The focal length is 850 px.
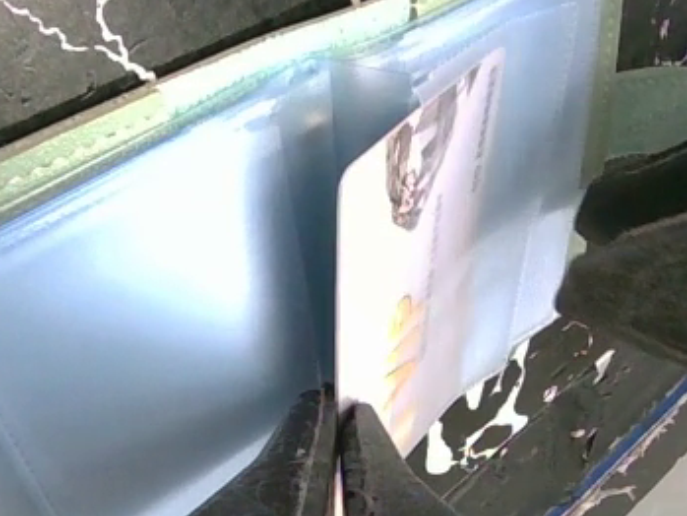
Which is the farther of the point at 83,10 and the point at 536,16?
the point at 536,16

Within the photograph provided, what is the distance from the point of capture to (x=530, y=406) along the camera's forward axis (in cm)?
24.5

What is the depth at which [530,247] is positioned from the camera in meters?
0.192

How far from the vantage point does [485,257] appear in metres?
0.179

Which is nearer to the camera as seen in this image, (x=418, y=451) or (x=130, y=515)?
(x=130, y=515)

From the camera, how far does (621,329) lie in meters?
0.155

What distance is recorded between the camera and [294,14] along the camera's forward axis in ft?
0.418

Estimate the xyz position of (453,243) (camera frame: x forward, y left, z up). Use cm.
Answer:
(16.3, -2.1, 0.3)

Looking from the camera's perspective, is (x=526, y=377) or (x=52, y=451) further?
(x=526, y=377)

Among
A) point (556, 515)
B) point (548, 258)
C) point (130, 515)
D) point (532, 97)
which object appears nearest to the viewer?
point (130, 515)

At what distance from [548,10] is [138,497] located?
0.373 ft

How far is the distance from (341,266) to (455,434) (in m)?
0.105

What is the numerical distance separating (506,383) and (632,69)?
8.6 cm

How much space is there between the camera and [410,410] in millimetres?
177

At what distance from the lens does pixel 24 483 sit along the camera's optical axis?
0.124 m

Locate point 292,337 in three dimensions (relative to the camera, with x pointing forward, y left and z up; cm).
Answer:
(15.0, 0.9, -1.4)

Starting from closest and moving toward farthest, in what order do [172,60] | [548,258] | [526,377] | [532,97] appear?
[172,60]
[532,97]
[548,258]
[526,377]

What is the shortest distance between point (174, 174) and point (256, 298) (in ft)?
0.094

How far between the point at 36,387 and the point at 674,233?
10.4 cm

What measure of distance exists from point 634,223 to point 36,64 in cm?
12.3

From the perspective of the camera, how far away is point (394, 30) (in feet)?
0.449

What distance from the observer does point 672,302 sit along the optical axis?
14.8 centimetres

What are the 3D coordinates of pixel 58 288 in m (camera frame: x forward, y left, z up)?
(0.115, 0.038, -0.004)
